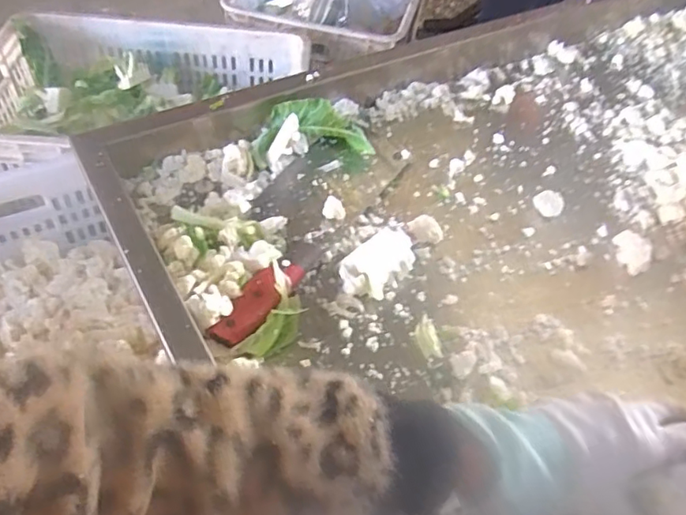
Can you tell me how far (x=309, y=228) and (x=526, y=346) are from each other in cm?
21.4

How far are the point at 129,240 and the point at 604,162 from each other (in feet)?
1.660

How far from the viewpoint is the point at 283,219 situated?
21.10 inches

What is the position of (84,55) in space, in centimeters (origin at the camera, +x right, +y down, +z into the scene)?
(-48.0, -37.4, 104.4)

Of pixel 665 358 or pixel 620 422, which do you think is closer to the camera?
pixel 620 422

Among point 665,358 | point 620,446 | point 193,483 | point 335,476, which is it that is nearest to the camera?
point 193,483

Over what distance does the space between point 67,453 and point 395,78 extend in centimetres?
57.1

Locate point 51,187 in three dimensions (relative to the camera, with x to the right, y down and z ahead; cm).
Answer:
(-40.6, -9.7, 78.2)

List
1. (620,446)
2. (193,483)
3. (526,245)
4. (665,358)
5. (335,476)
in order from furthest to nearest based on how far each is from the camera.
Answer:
(526,245) > (665,358) > (620,446) > (335,476) > (193,483)

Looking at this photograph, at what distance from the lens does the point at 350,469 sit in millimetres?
294

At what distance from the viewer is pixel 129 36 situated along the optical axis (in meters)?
1.020

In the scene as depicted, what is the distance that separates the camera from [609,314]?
52.5 centimetres

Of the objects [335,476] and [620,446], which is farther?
[620,446]

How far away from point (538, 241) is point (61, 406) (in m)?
0.465

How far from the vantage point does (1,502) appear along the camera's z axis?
0.193 m

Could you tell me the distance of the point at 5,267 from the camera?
31.34 inches

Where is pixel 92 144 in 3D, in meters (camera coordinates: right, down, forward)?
(-0.234, -0.105, 0.528)

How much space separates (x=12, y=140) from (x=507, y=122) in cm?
67.4

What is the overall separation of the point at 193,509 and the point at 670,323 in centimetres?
44.5

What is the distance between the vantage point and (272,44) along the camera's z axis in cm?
104.3

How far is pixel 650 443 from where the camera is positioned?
351mm

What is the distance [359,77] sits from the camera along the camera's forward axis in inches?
25.85

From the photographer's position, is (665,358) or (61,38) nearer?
(665,358)
